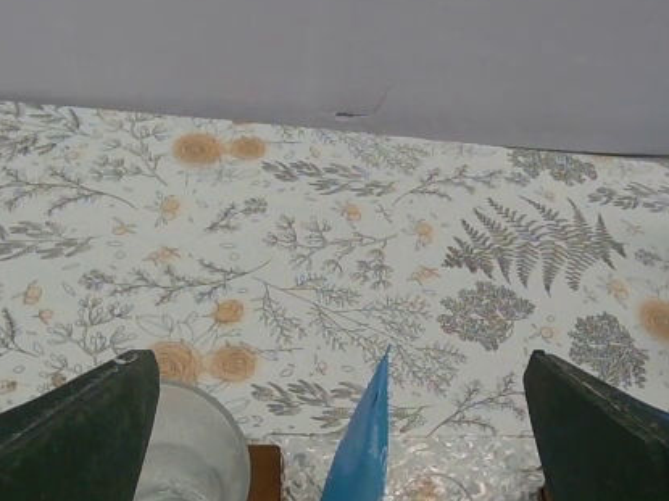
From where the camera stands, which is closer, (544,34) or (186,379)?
(186,379)

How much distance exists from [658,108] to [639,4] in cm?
11.2

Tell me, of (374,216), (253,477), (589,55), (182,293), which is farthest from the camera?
(589,55)

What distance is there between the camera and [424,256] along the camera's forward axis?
47.7 cm

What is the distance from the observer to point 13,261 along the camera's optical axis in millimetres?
435

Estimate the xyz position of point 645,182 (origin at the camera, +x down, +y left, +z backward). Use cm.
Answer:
(-6.0, -27.8, -56.1)

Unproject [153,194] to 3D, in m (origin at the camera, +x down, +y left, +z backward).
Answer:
(-0.042, 0.137, -0.488)

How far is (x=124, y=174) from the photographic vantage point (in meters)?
0.498

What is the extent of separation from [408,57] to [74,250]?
302 millimetres

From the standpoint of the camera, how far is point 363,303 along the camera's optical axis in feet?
1.455

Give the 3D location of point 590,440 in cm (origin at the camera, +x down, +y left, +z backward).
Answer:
(3.4, -4.5, -10.9)

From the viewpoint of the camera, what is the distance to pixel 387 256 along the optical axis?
1.552 ft

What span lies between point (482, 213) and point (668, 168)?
0.203 meters

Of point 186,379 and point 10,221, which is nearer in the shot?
point 186,379

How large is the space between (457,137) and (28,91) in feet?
1.218

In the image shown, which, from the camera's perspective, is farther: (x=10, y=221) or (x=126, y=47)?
(x=126, y=47)

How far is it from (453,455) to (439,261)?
6.00 inches

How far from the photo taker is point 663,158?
60.5 centimetres

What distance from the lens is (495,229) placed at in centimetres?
50.5

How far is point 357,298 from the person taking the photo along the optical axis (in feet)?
1.461

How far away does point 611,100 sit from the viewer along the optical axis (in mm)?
568

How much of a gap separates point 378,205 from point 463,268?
0.085 meters

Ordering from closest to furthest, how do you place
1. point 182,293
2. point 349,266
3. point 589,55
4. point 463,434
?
point 463,434 → point 182,293 → point 349,266 → point 589,55
